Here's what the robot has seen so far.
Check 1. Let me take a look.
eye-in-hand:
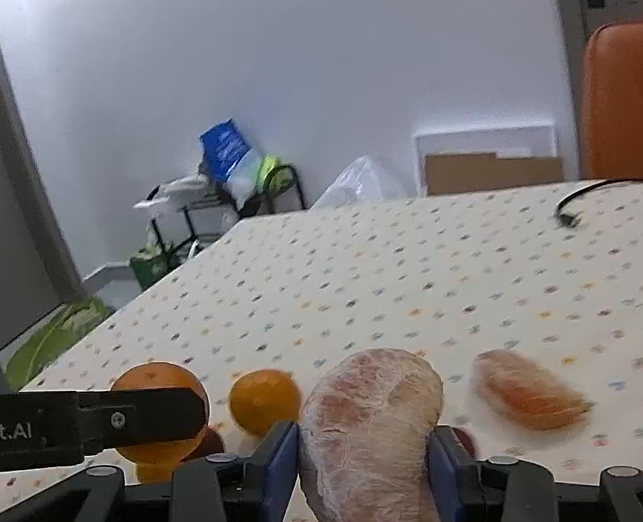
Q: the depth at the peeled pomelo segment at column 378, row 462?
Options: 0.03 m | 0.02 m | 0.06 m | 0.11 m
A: 0.11 m
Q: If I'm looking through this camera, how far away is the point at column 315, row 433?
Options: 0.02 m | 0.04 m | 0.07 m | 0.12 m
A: 0.12 m
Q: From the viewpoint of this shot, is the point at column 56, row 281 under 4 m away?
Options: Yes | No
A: Yes
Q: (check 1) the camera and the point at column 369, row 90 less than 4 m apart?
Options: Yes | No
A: Yes
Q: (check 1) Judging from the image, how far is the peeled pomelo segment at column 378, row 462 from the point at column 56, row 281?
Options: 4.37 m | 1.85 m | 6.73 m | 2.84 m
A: 2.84 m
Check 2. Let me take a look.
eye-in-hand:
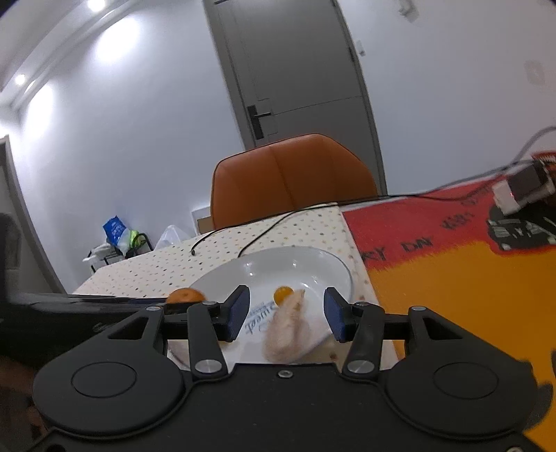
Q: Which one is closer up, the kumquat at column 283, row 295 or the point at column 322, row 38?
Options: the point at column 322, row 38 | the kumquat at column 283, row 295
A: the kumquat at column 283, row 295
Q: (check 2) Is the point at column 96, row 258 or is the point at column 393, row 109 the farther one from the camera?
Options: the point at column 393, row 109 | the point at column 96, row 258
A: the point at column 96, row 258
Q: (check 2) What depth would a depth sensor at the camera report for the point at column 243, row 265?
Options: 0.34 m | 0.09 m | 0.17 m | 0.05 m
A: 0.34 m
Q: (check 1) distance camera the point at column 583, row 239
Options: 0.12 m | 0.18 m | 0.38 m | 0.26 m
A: 0.38 m
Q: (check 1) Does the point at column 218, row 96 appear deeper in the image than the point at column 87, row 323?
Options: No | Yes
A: No
